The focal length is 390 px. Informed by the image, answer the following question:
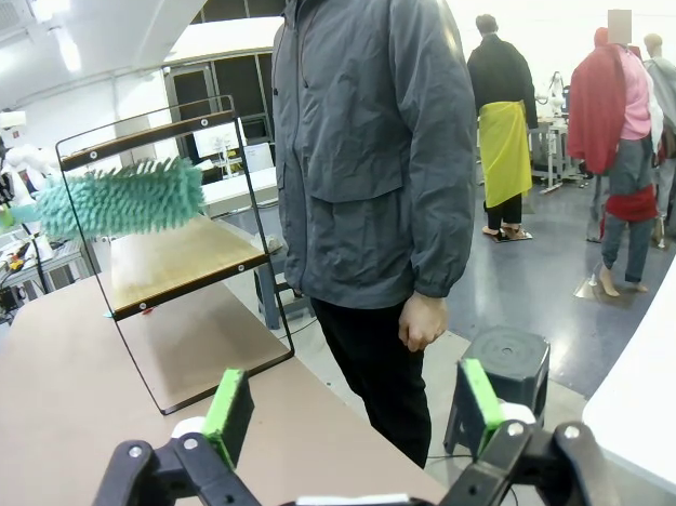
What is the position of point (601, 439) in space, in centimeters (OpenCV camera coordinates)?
(27.1, 18.9, 30.0)

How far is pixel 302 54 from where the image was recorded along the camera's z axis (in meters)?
0.63

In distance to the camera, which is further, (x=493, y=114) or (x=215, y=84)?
(x=215, y=84)

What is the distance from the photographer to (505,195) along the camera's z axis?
110.87 inches

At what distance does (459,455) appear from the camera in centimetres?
118.5

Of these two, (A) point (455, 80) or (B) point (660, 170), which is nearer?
(A) point (455, 80)

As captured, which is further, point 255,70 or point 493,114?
point 255,70

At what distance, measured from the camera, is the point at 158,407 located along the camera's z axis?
0.46m

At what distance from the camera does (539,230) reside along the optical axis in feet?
9.78

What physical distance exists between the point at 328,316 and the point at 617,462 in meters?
0.63

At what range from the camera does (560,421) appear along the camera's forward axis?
1.22 metres

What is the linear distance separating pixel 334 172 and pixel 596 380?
1.49m

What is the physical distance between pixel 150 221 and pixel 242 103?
674.1cm

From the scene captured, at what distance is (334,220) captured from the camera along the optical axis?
0.68 m

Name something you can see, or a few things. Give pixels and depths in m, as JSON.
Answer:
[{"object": "grey jacket", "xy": [381, 156], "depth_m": 0.615}]

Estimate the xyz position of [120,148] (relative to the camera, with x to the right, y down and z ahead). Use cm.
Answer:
(-23.1, -11.2, 36.0)

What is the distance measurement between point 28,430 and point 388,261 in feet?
2.21

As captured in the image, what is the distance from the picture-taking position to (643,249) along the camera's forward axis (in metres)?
1.69
